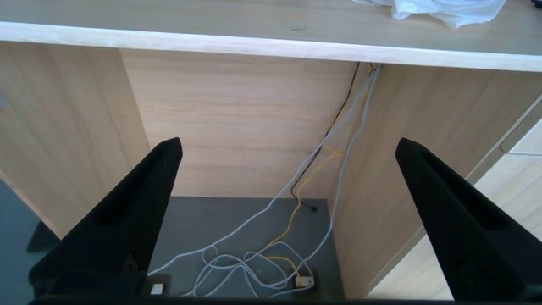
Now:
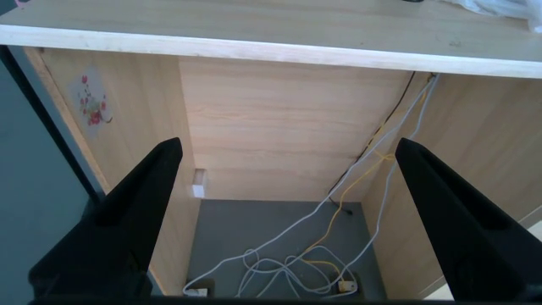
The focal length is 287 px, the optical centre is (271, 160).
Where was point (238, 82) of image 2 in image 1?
[184, 77]
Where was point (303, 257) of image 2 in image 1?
[262, 253]
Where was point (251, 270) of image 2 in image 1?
[208, 266]
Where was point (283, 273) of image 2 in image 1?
[240, 268]
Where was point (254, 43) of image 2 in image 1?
[64, 22]
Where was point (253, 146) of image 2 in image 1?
[209, 142]
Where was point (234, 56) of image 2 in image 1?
[48, 35]
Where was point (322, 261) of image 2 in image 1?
[280, 256]
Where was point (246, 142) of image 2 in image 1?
[202, 138]
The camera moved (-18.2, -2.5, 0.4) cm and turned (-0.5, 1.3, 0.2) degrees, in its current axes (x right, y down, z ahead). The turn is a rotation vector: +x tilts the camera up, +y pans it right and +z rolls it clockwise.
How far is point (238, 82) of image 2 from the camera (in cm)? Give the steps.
In image 1: (184, 77)
Lens distortion: small
Without the rotation = (184, 77) rotated by (0.5, -1.3, -0.2) degrees = (176, 74)
Shift in x = 176 - 238 = -62 px
Pixels from centre = 176 - 271 = -95 px
Depth = (focal length · move right - pixels from centre · move ahead) / shift = (287 · (-18.2) - (-95) · 0.4) / (-62) = (-5223.4 - (-38)) / (-62) = -5185.4 / (-62) = 83.6 cm
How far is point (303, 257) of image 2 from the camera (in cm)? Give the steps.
In image 1: (262, 253)
Lens distortion: small
Without the rotation = (262, 253) rotated by (0.5, -1.3, -0.2) degrees = (256, 250)
Shift in x = 256 - 303 = -47 px
Pixels from centre = 256 - 271 = -15 px
Depth = (focal length · move right - pixels from centre · move ahead) / shift = (287 · (-18.2) - (-15) · 0.4) / (-47) = (-5223.4 - (-6)) / (-47) = -5217.4 / (-47) = 111.0 cm
